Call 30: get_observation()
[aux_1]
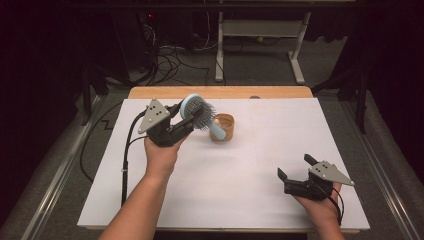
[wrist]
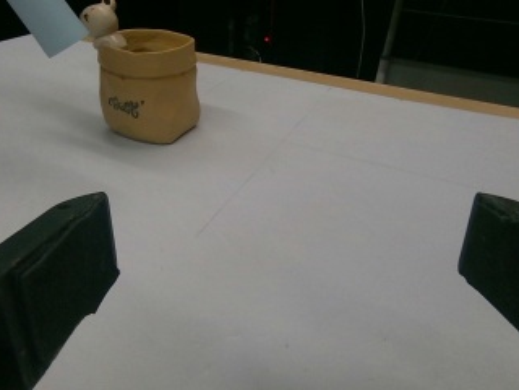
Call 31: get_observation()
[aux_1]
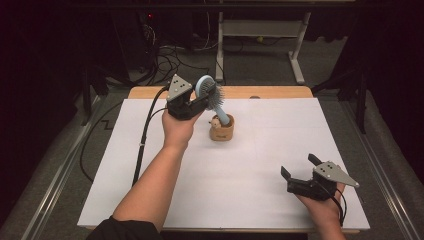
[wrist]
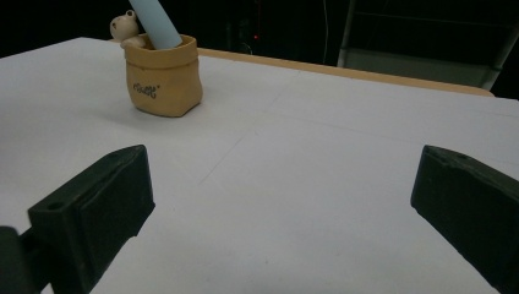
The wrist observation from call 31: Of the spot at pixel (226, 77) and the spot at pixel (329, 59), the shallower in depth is the spot at pixel (226, 77).
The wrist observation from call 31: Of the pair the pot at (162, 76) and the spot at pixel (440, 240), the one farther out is the pot at (162, 76).
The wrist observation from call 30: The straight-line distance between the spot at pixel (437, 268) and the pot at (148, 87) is 23.2 cm.
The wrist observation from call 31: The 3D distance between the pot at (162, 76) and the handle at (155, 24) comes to 5.5 cm.
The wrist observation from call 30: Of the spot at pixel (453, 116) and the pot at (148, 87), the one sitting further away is the spot at pixel (453, 116).
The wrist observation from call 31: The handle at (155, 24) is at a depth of 27.3 cm.
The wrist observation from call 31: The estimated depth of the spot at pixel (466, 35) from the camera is 129.7 cm.
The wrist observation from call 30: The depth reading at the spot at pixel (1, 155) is 28.1 cm.
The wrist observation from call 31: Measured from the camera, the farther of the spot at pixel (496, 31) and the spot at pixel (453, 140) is the spot at pixel (496, 31).
